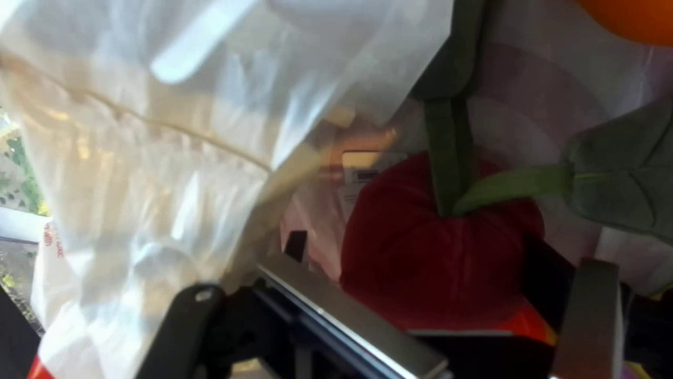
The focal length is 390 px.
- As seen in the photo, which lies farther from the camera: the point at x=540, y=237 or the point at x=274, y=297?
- the point at x=540, y=237
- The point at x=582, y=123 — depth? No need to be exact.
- roughly 0.15 m
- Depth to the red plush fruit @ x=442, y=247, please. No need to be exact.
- roughly 0.15 m
